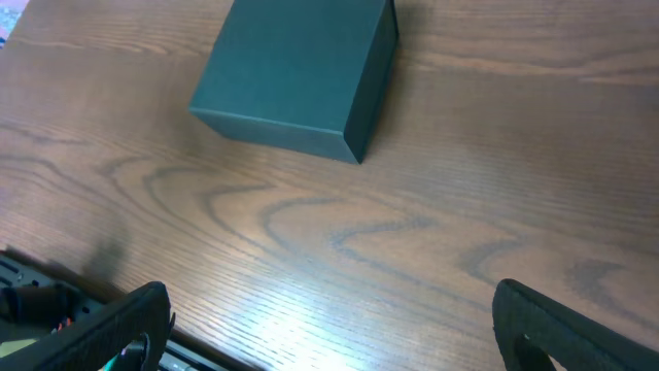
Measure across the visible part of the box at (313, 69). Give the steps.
Physical size ≈ 21.2 cm
Edge pixels: (213, 49), (386, 84)
Size in pixels = √((386 - 213)² + (84 - 49)²) = 177 px
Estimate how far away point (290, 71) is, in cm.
35.5
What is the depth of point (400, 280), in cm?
34.0
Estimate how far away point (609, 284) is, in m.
0.286
